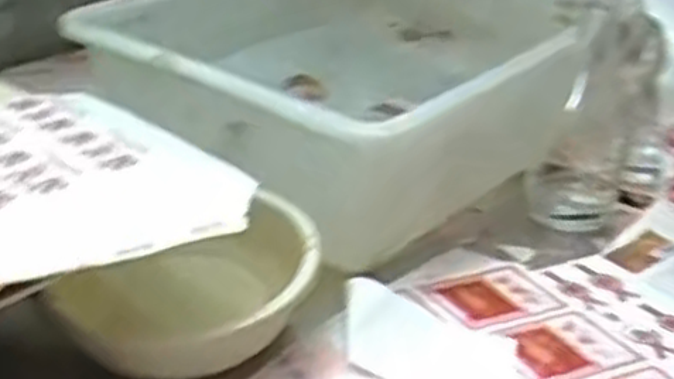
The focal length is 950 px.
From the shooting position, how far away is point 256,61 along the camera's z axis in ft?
3.23

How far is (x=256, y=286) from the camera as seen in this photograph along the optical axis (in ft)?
2.37

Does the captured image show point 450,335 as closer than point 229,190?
No

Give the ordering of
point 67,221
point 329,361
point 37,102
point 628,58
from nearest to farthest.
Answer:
point 67,221 → point 329,361 → point 37,102 → point 628,58

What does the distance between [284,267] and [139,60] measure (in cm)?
21.1

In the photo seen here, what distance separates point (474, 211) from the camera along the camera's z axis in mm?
871

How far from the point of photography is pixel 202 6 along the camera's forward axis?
3.114 ft

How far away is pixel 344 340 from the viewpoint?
64.9 cm

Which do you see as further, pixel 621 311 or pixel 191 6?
pixel 191 6

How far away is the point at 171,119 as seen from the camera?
813mm

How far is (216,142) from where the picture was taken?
78.2 centimetres

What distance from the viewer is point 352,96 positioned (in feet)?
3.31

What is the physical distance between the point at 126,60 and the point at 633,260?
45.7 cm

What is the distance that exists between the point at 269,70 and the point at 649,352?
1.592 feet

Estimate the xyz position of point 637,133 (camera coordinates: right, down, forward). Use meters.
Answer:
(0.277, -0.051, 0.887)

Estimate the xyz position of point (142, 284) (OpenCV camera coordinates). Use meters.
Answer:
(-0.151, 0.074, 0.733)

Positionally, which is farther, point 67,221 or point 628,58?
point 628,58

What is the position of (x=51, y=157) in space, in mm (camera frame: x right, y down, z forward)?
(-191, -21, 632)

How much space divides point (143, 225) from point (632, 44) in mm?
518

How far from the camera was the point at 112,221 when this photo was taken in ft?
1.84

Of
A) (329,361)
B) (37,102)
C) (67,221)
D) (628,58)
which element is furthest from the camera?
(628,58)

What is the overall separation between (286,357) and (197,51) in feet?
1.44

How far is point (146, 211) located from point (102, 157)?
8.5 centimetres
